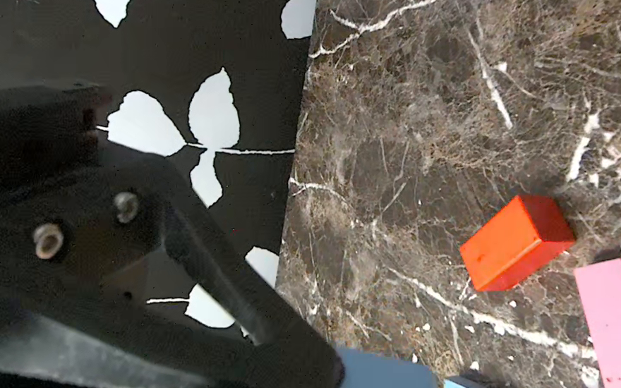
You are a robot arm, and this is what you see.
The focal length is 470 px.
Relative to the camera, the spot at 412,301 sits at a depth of 41 centimetres.
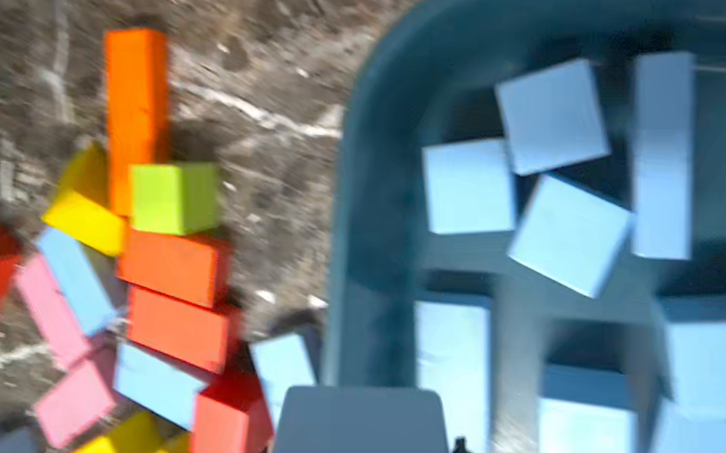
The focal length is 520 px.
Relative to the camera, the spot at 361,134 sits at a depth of 16 centimetres.
